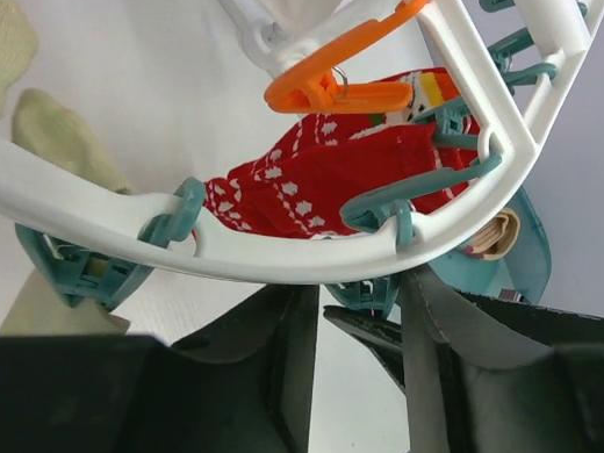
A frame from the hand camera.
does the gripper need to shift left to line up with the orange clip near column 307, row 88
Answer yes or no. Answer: yes
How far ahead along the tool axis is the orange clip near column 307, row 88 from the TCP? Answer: 63 mm
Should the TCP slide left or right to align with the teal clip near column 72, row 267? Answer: left
